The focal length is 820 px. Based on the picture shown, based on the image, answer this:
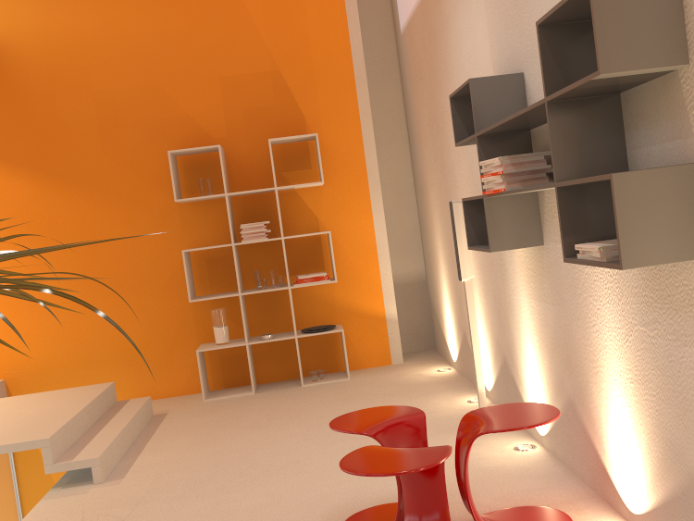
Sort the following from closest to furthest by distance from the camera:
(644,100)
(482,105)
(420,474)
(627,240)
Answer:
(627,240), (644,100), (420,474), (482,105)

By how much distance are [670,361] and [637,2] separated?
1.11 meters

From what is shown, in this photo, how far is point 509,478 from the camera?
378 cm

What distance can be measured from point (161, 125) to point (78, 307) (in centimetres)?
166

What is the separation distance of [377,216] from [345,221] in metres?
0.27

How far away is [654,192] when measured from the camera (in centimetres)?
219

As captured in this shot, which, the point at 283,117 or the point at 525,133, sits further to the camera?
the point at 283,117

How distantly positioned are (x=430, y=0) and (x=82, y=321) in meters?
3.81

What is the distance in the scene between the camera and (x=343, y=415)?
11.6 feet

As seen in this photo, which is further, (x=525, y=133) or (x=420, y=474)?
(x=525, y=133)

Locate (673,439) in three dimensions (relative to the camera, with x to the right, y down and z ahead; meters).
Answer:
(1.05, 0.58, 2.60)

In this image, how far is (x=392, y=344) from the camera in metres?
7.06

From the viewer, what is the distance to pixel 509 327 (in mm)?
4571

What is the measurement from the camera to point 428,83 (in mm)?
6016

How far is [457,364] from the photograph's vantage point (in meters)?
6.39

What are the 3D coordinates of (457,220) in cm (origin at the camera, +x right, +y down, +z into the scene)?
(61, -22, 449)

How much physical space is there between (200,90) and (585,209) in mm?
4818

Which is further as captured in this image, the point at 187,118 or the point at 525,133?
the point at 187,118

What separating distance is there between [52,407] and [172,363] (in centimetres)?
148

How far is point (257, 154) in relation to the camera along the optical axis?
6919 mm

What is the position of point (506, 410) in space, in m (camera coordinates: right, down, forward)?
(0.64, 0.60, 3.26)

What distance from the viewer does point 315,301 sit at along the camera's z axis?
700cm

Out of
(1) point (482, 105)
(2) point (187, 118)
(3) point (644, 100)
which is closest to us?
(3) point (644, 100)
